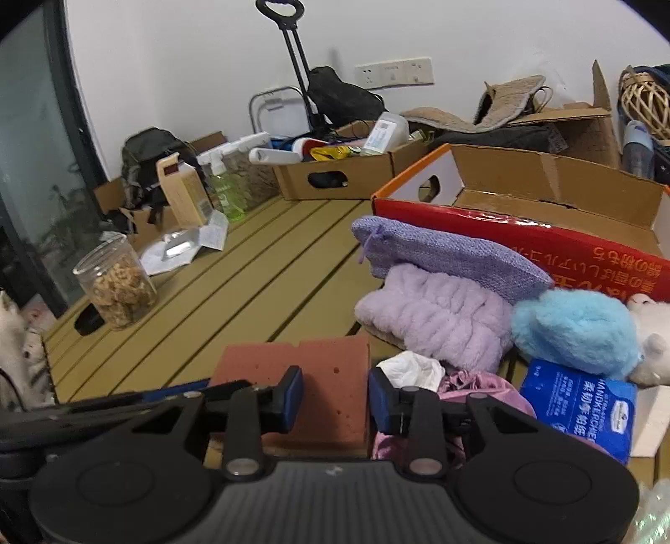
Report the depth value at the point at (123, 83).
1. 229 centimeters
2. 111 centimeters
2. 111 centimeters
Identify the one closer to the camera: the point at (339, 450) or the point at (240, 201).
1. the point at (240, 201)
2. the point at (339, 450)
2. the point at (339, 450)
How far is the point at (253, 174) from me, looking through this camera?
1. 96 centimeters
2. 51 centimeters
3. 181 centimeters
4. 341 centimeters
2. 51 centimeters
